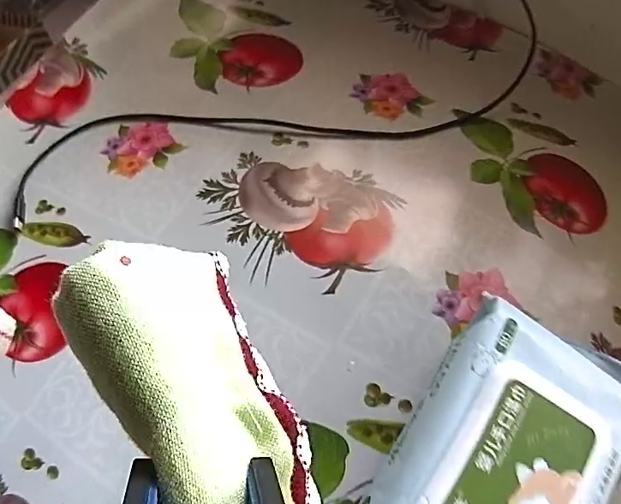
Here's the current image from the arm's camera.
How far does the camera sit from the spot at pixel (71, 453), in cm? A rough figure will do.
24
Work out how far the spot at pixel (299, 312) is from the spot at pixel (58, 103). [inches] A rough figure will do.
10
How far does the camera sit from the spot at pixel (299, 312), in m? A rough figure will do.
0.28
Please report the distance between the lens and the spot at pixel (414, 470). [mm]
188
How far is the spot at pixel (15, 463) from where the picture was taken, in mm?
235
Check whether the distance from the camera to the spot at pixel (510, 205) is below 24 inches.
Yes.
